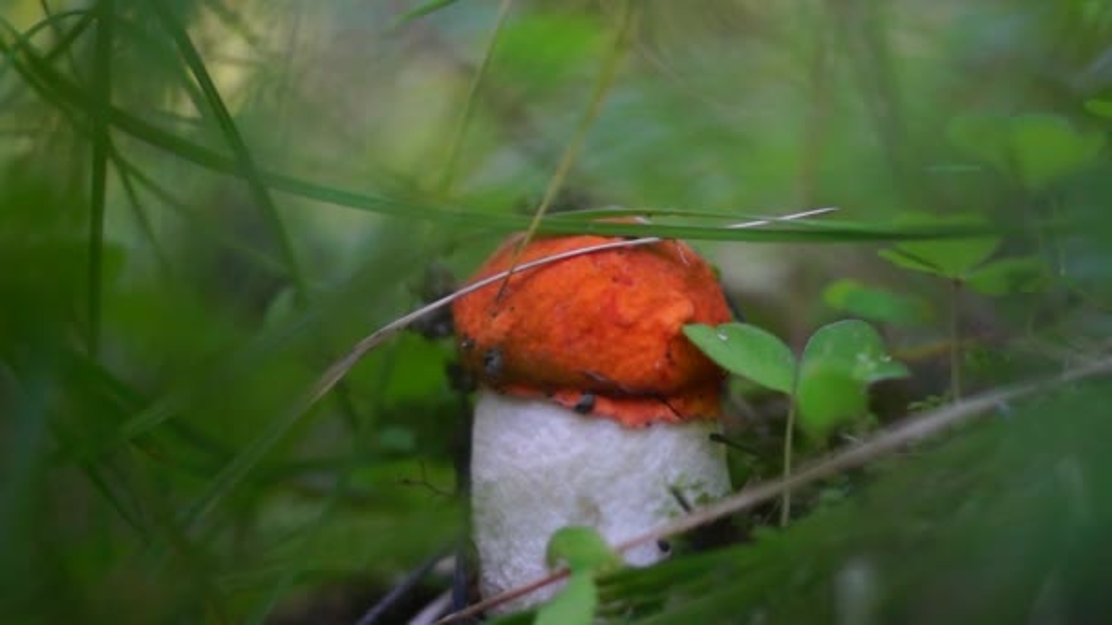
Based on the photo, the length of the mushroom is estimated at 5.2 centimeters.
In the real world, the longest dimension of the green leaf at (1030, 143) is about 2.1 centimeters.
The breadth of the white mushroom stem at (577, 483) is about 3.7 centimeters.
